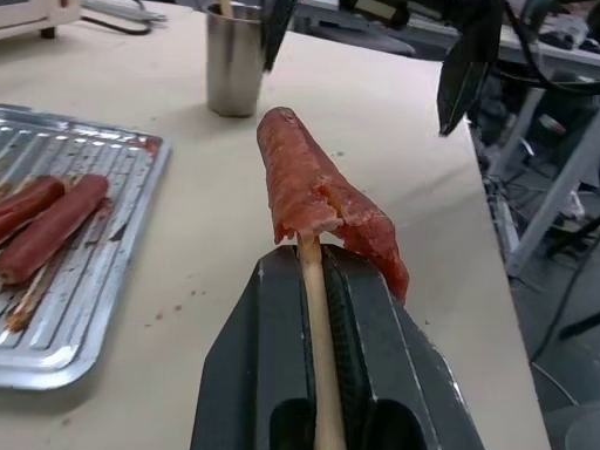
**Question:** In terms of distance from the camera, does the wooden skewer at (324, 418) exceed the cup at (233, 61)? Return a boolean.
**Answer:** False

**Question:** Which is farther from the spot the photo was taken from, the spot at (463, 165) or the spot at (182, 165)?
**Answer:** The spot at (463, 165), it's more distant.

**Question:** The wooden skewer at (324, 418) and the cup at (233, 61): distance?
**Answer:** They're about 37.7 cm apart.

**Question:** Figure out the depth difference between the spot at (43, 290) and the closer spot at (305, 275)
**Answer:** 11.6 cm, approximately.

